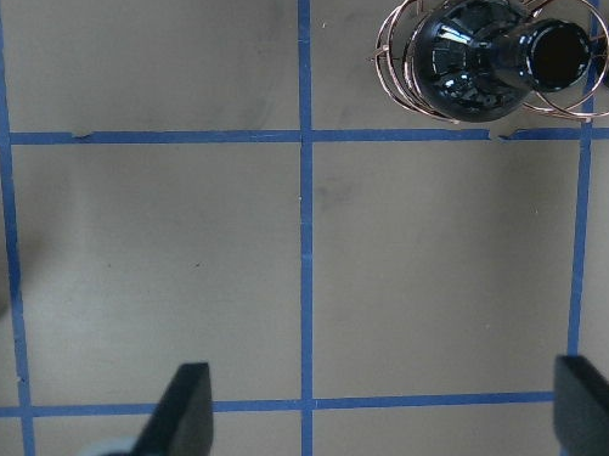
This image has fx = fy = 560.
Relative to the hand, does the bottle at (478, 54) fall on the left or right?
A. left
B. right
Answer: B.
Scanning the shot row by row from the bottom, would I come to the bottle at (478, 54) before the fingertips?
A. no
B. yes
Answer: A.
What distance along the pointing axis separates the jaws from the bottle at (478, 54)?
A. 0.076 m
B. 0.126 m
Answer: B.
